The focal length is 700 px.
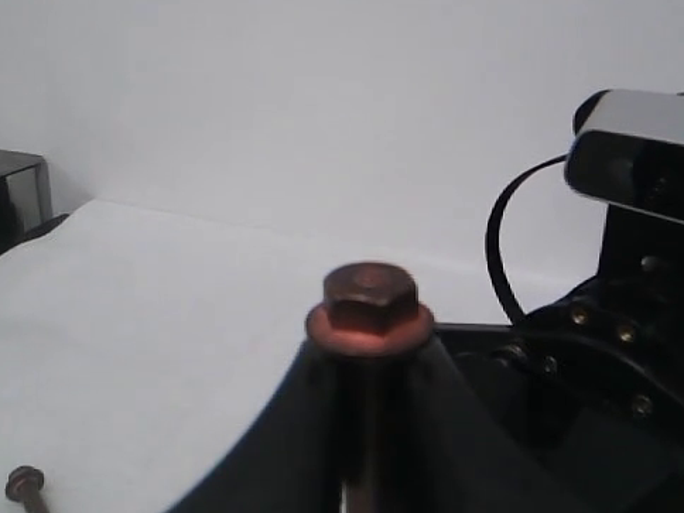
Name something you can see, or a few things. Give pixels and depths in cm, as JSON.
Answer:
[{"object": "upright bolt", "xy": [370, 315], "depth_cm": 10.0}]

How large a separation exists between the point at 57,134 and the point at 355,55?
1.217 ft

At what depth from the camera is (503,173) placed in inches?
25.16

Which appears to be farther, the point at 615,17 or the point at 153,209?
the point at 153,209

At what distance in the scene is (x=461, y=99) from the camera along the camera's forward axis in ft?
2.052

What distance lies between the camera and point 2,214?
2.443 ft

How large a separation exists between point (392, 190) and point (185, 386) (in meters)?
0.296

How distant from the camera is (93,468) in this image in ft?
1.356

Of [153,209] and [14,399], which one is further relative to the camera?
[153,209]

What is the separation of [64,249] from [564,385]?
572 millimetres

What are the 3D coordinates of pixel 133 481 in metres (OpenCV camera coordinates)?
(-0.115, 0.124, 0.405)

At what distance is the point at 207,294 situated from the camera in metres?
0.597

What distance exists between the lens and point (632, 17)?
55.5cm

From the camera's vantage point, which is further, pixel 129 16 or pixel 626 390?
pixel 129 16

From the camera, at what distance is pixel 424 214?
0.684 m

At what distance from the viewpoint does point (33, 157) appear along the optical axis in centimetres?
79.1

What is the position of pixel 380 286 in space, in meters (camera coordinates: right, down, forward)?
(0.006, 0.004, 0.103)

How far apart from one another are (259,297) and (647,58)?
0.380m
